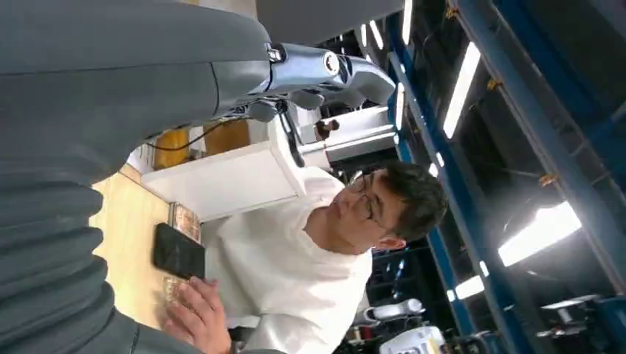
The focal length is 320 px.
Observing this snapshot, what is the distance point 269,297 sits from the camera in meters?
0.673

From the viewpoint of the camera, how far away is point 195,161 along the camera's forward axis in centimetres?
53.0

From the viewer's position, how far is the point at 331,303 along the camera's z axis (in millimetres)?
668

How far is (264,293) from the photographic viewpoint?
678mm

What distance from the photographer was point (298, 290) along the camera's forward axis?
670 millimetres

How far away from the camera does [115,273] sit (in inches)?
17.39

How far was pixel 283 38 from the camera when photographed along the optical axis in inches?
21.08
